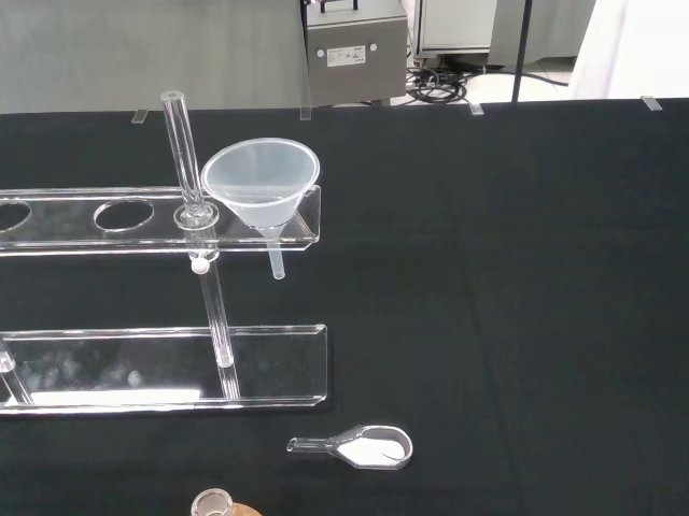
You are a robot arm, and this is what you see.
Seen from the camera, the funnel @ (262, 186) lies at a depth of 52.1cm.
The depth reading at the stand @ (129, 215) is 54.2cm.
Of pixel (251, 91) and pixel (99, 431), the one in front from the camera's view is pixel (99, 431).
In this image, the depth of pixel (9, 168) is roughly 91.4cm.
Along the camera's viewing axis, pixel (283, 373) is 63.5cm out.
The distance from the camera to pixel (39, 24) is 162.2cm.
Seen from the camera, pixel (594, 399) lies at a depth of 61.3cm.
